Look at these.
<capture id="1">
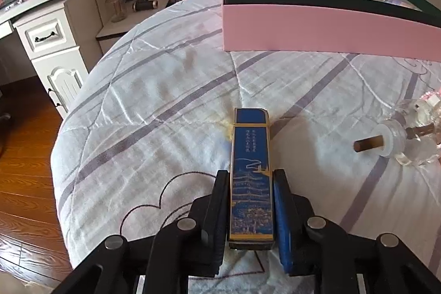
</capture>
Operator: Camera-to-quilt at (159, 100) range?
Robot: Somewhere near 0.165 m.
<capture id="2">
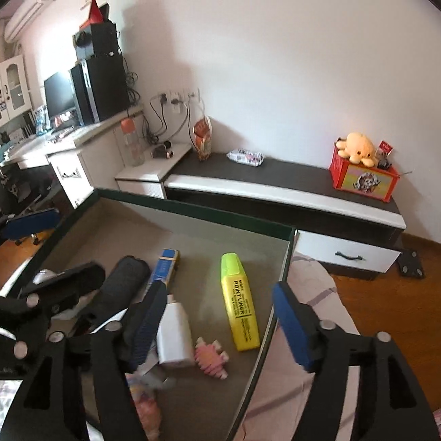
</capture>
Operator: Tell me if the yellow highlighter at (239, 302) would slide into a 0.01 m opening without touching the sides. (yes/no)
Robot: No
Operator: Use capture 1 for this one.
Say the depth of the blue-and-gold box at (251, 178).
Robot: The depth is 0.106 m.
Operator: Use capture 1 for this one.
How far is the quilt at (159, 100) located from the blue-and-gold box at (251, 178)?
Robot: Best guess: 0.096 m.
